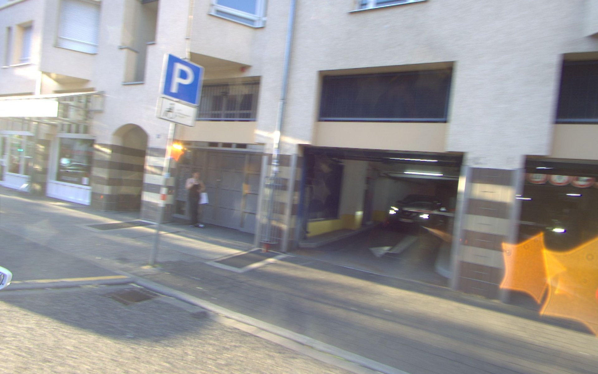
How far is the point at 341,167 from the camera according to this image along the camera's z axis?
10.3 m

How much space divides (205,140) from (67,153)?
7.82m

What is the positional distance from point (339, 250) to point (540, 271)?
5053 millimetres

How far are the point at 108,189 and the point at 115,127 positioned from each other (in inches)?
73.3

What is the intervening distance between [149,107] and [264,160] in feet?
11.9

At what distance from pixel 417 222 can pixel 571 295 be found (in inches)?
257

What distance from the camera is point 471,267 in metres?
5.04

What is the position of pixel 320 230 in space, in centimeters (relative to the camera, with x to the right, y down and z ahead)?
(61, 99, 903)

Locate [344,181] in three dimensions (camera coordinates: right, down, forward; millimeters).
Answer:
(1504, -470, 10594)

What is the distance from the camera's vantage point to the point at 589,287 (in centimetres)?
649

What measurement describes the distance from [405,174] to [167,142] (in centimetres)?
1040

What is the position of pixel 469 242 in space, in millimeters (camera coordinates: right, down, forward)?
(2798, 752, 5079)

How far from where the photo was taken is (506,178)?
4.87 metres

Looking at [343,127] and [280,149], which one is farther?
[280,149]

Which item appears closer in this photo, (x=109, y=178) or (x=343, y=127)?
(x=343, y=127)

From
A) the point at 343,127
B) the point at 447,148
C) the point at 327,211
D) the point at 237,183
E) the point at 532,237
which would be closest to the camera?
the point at 447,148

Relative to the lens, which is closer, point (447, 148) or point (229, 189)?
point (447, 148)

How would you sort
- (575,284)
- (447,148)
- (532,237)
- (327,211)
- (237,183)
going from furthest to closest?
(532,237), (327,211), (237,183), (575,284), (447,148)

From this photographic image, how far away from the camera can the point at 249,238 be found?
8.07 meters

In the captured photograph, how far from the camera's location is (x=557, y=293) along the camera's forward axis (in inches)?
229

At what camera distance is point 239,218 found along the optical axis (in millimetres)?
9022

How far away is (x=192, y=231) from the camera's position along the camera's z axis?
26.6 ft

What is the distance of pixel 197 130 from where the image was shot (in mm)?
7110
